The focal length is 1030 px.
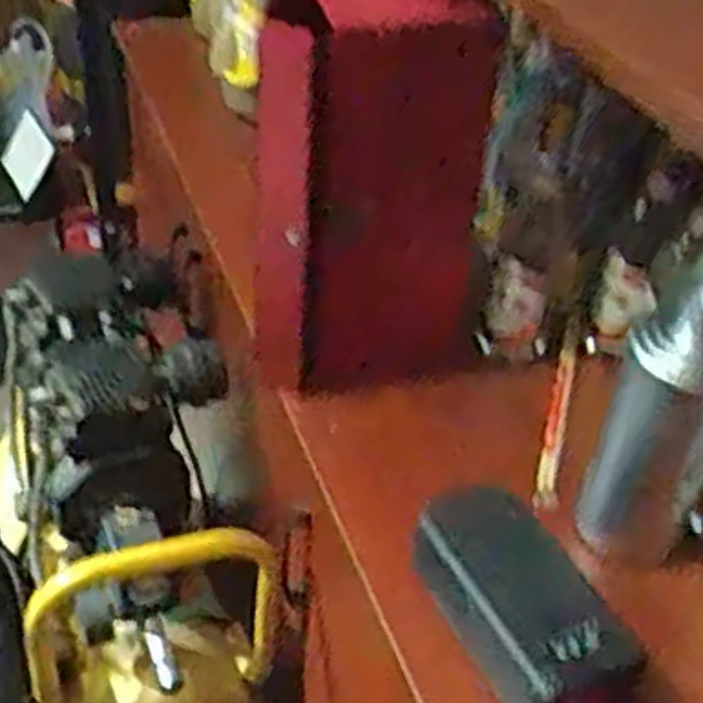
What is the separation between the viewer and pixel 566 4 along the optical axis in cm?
74.9

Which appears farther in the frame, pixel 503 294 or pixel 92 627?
pixel 92 627

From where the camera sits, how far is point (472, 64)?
0.832m

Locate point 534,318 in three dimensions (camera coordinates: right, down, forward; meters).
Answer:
(0.146, -0.026, 0.827)

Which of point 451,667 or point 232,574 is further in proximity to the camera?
point 232,574

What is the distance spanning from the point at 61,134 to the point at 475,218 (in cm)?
83.5

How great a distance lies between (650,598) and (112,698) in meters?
0.510

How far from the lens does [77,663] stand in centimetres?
95.0

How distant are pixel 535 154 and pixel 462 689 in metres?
0.440

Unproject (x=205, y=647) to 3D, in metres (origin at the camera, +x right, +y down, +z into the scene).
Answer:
(-0.148, 0.300, 1.024)

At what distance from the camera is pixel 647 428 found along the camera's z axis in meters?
0.636

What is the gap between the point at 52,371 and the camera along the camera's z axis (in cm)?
99.8

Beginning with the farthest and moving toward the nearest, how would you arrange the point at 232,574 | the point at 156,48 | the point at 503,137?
1. the point at 156,48
2. the point at 232,574
3. the point at 503,137

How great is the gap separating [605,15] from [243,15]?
19.17 inches

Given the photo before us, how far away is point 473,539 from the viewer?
0.648 meters

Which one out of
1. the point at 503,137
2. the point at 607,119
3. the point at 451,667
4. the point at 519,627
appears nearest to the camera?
the point at 519,627

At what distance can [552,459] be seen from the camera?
78.1 centimetres

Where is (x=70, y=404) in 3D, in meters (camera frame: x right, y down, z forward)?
(-0.251, 0.047, 0.913)

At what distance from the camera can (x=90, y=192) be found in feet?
5.112

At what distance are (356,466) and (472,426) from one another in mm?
98

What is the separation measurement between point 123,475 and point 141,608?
0.464ft

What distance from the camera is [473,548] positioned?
2.108ft

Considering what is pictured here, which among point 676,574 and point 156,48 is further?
point 156,48
